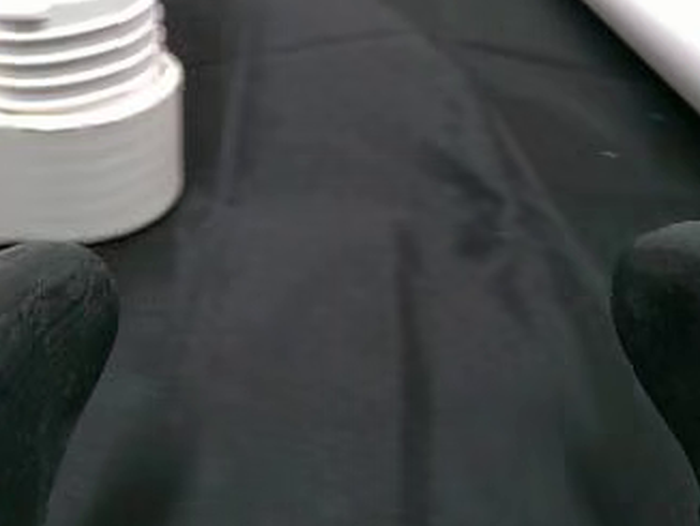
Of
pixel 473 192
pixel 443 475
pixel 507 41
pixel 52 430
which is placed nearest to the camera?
pixel 52 430

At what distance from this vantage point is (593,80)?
312 mm

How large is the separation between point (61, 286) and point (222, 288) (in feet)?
0.38

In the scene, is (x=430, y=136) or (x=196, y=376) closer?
(x=196, y=376)

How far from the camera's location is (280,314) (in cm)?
19.6

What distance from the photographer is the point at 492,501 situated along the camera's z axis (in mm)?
155

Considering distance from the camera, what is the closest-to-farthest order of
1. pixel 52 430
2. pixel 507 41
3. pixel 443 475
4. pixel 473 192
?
pixel 52 430 < pixel 443 475 < pixel 473 192 < pixel 507 41

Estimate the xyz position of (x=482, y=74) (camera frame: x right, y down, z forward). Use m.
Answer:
(0.048, -0.069, 0.313)

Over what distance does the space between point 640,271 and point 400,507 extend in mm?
72

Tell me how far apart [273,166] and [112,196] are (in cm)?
5.9

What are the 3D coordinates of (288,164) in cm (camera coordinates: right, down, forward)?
(-1.8, -2.9, 25.5)

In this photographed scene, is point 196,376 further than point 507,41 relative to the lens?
No

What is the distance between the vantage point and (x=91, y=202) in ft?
0.67

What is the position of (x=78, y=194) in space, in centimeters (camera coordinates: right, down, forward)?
(-6.5, -1.6, 20.3)

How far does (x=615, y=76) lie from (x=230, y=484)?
0.743ft

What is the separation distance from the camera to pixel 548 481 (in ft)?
0.52

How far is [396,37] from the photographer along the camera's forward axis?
0.34 m

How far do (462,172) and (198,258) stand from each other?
0.09 meters

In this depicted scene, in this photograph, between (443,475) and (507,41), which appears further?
(507,41)

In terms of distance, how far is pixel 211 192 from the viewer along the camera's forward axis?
0.24 metres

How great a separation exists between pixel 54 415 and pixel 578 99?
24.8 centimetres

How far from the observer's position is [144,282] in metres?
0.20

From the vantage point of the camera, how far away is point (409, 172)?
0.834 feet
